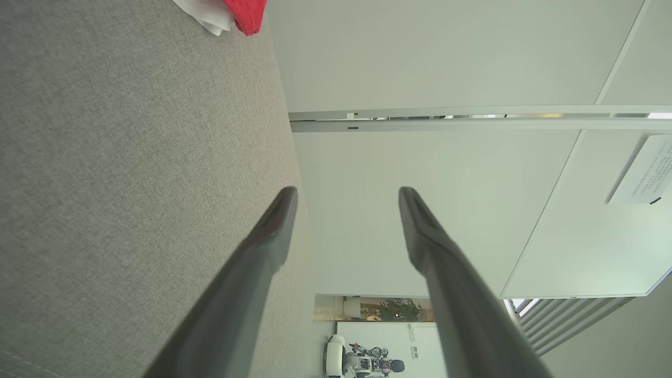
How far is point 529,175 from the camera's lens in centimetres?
92.3

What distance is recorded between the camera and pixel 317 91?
79.9cm

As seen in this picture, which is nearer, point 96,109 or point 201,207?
point 96,109

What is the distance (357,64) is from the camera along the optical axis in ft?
2.427

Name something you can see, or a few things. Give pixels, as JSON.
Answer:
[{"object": "garment", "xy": [243, 13]}]

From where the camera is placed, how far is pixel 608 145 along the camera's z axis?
822mm

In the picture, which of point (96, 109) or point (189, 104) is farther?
point (189, 104)

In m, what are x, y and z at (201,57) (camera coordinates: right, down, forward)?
(-0.119, -0.109, 0.224)

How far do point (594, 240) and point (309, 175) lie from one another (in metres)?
1.285

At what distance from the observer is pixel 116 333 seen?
0.167m

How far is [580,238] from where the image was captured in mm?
1088

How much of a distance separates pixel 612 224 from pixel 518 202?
45.7 centimetres

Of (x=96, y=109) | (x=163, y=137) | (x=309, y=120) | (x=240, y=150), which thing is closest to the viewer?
(x=96, y=109)

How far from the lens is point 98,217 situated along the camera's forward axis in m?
0.149

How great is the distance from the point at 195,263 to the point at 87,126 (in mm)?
140

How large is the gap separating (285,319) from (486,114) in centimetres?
80.5

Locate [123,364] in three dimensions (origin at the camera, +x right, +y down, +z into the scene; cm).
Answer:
(-15.3, 13.2, 17.4)

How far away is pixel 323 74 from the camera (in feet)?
2.513
